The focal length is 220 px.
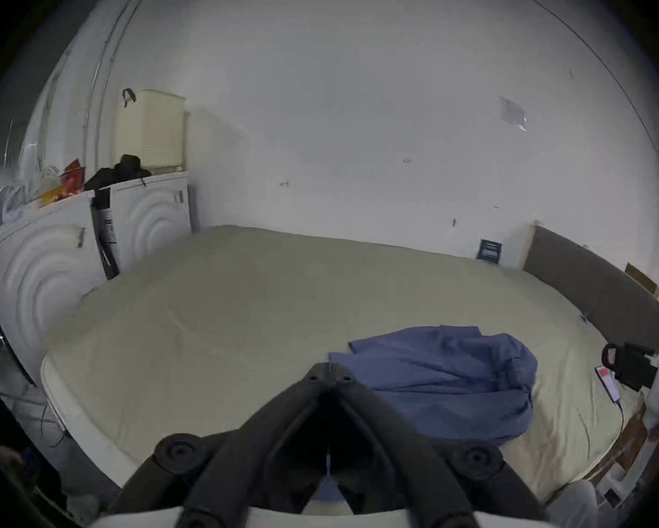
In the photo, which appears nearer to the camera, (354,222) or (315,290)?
(315,290)

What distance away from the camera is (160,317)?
1.363ft

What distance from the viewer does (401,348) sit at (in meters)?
0.395

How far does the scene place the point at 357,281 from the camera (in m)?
0.698

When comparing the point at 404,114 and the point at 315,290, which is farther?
the point at 404,114

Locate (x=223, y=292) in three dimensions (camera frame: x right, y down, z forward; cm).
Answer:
(-29.9, 7.6, 55.5)

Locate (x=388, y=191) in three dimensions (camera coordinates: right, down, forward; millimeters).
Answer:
(314, -386, 1080)

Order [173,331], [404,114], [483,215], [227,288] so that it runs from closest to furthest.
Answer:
[173,331] < [227,288] < [404,114] < [483,215]

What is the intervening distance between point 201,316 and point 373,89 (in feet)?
4.063

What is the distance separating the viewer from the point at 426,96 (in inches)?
33.27

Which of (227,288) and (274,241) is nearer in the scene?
(227,288)

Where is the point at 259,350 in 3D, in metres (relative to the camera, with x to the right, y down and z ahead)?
(-0.139, 0.168, 0.385)

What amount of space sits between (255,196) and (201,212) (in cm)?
41.8

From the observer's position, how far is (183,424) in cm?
21.7

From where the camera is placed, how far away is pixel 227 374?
1.057ft

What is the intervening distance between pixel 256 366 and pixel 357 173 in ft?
3.329

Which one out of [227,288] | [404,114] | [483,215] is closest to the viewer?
[227,288]

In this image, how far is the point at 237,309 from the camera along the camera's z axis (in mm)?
494

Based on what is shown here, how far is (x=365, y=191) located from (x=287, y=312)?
2.723ft

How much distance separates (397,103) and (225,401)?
1.333 metres

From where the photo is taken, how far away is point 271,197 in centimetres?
116.2

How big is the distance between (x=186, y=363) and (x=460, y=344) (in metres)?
0.555

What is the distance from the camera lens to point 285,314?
499 millimetres
